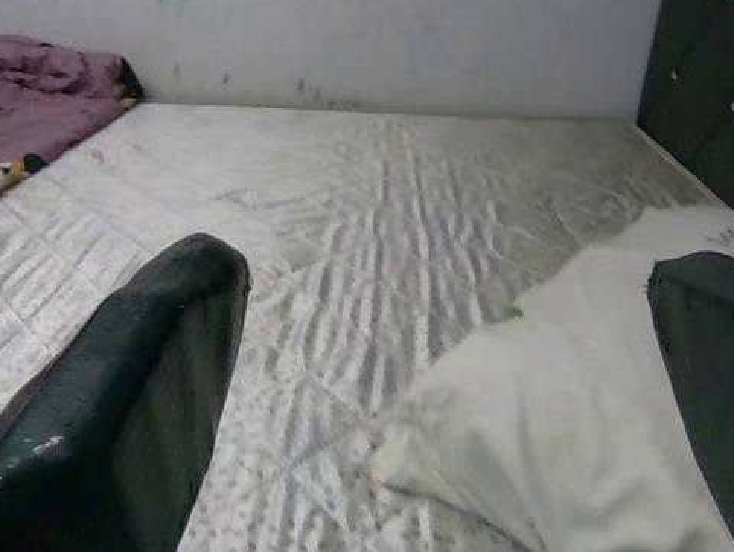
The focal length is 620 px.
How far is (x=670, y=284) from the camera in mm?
98

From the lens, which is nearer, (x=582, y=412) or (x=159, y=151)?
(x=582, y=412)

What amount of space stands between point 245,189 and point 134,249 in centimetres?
24.9

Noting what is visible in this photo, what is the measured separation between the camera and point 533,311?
573mm

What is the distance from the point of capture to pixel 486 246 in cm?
94.5

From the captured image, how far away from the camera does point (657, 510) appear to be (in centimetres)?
40.2

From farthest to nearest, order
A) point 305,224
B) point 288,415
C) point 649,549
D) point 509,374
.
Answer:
point 305,224 → point 288,415 → point 509,374 → point 649,549

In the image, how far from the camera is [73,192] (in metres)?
1.086

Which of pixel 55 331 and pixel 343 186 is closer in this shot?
pixel 55 331

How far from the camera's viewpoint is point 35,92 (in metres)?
1.439

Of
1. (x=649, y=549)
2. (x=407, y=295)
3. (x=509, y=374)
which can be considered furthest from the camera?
(x=407, y=295)

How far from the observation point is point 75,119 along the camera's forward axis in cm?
132.3

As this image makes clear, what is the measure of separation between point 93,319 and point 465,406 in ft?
1.537

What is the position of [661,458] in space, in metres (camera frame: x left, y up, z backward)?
(-0.200, -0.124, -0.418)

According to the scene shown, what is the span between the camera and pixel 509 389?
49.9cm

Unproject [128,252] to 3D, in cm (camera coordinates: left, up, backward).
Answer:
(34.3, 3.4, -91.2)

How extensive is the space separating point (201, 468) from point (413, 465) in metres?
0.489

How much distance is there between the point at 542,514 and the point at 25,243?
828 mm

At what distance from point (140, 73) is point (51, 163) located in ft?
1.419

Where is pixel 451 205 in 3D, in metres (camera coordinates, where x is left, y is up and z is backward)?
(-0.145, 0.122, -1.065)

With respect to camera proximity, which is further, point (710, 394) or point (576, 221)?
point (576, 221)

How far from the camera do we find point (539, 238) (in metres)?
0.967

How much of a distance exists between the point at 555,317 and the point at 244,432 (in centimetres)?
31.6
